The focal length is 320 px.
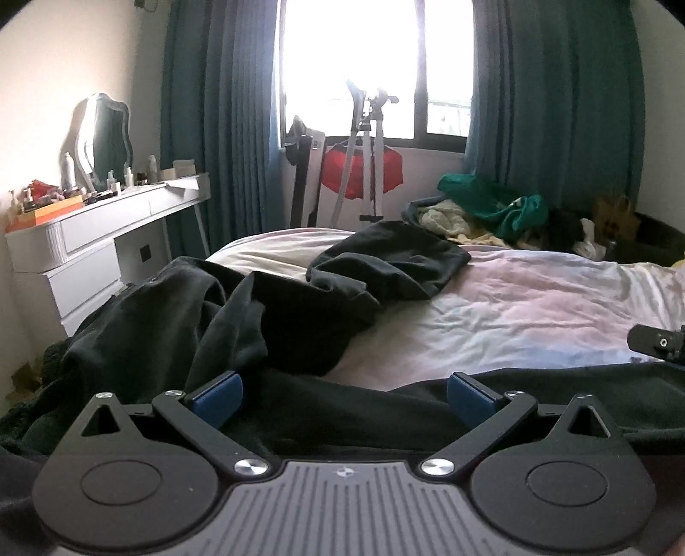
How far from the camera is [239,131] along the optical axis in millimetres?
1708

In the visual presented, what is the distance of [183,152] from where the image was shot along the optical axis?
179.5 cm

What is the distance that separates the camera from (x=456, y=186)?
1.511 metres

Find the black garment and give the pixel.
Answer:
(266, 308)

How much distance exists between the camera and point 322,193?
1.497 meters

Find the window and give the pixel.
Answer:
[355,64]

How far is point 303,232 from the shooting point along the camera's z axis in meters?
0.754

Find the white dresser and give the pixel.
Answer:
(99,240)

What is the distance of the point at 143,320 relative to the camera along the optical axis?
28.0 cm

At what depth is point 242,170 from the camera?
1.812 metres

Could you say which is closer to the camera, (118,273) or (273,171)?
(118,273)

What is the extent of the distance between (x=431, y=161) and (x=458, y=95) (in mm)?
519

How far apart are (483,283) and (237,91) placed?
6.176ft

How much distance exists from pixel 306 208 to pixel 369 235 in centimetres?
61.7

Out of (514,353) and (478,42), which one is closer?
(514,353)

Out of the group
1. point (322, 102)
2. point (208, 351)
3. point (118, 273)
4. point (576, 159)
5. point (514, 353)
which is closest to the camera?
point (208, 351)

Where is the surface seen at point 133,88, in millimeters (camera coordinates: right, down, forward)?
(-1359, -1349, 1336)

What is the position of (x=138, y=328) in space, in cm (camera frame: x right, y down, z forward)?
(-20.9, 2.7, 26.9)

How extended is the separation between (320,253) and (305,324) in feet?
1.074

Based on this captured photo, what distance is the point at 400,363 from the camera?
37.9 cm
